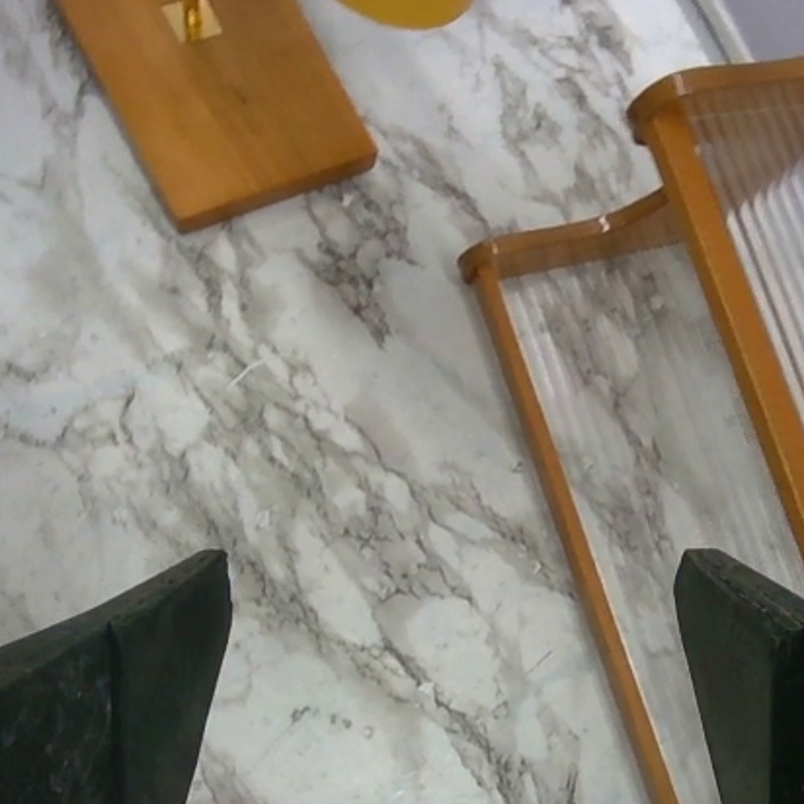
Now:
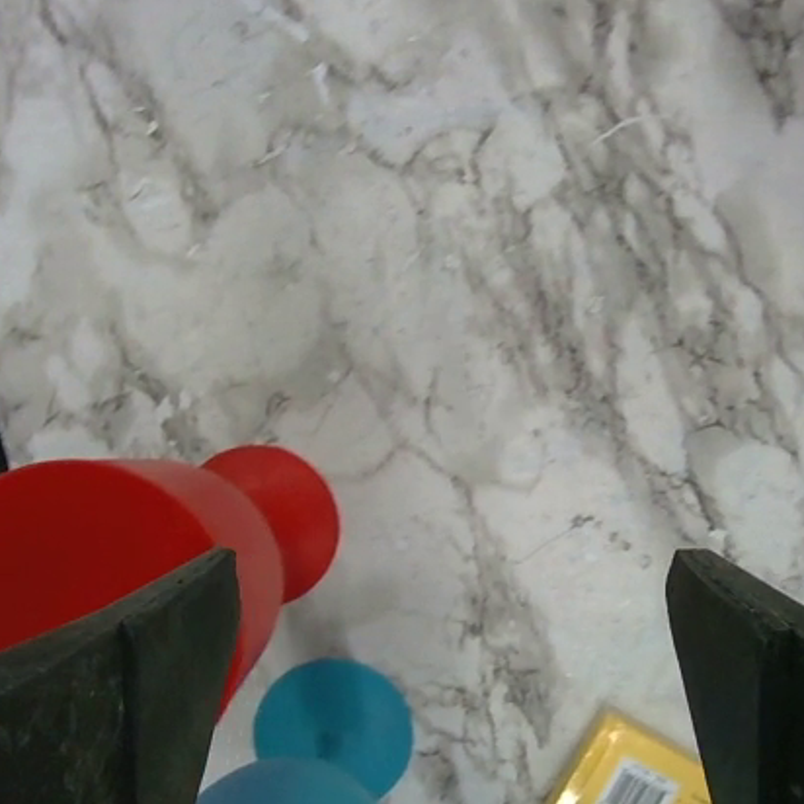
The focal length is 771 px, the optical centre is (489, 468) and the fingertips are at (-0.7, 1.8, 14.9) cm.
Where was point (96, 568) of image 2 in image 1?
out of view
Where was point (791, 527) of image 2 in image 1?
[486, 662]
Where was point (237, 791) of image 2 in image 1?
out of view
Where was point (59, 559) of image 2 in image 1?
out of view
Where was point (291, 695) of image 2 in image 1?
out of view
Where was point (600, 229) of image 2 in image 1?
[251, 455]
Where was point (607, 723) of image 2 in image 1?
out of view
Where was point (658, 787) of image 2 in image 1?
out of view
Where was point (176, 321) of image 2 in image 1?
out of view
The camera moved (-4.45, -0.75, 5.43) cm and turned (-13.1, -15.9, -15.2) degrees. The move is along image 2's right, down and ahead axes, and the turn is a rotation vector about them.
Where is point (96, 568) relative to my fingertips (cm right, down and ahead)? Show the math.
In image 1: out of view, so can't triangulate
Depth by eye: about 18.6 cm
Right of the camera = (x - centre x) * depth / focal length = (96 - 489) * 18.6 / 771 = -9.5 cm
Down from the camera = (y - centre y) * depth / focal length = (568 - 468) * 18.6 / 771 = 2.4 cm
Offset = (right, down, depth) - fingertips = (-9.5, 2.4, 18.6) - (-0.7, 1.8, 14.9) = (-8.8, 0.6, 3.7) cm
Is that point where the fingertips would close? no
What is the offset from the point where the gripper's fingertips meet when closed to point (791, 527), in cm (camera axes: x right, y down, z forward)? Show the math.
In image 1: (486, 662)
Lens distortion: small
With the camera's turn undone = (486, 662) rotated by (13.1, 15.9, 15.2) degrees = (672, 507)
Shift in x = 672 - 791 = -119 px
Pixels from centre = 672 - 489 = 183 px
Depth = (focal length * move right - pixels from centre * move ahead) / shift = (771 * (-4.45) - 183 * 5.43) / (-119) = (-3430.95 - 993.69) / (-119) = -4424.64 / (-119) = 37.2 cm
Right of the camera = (x - centre x) * depth / focal length = (791 - 489) * 37.2 / 771 = 14.6 cm
Down from the camera = (y - centre y) * depth / focal length = (527 - 468) * 37.2 / 771 = 2.8 cm
Offset = (right, down, depth) - fingertips = (14.6, 2.8, 37.2) - (-0.7, 1.8, 14.9) = (15.3, 1.0, 22.3) cm
Is that point where the fingertips would close? no
